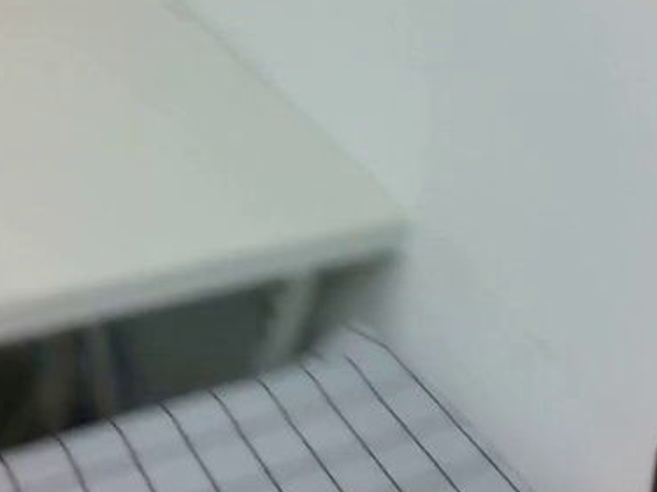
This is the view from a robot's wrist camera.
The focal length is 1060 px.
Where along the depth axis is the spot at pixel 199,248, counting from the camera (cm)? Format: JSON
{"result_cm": 79.4}
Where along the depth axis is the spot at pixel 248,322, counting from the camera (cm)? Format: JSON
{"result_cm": 93.4}
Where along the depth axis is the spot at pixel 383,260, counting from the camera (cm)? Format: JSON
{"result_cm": 90.2}
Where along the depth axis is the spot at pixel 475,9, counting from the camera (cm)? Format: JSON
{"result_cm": 74.6}
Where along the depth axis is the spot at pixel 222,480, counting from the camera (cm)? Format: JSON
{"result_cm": 67.8}
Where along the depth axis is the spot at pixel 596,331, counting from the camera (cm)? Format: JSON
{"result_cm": 71.0}
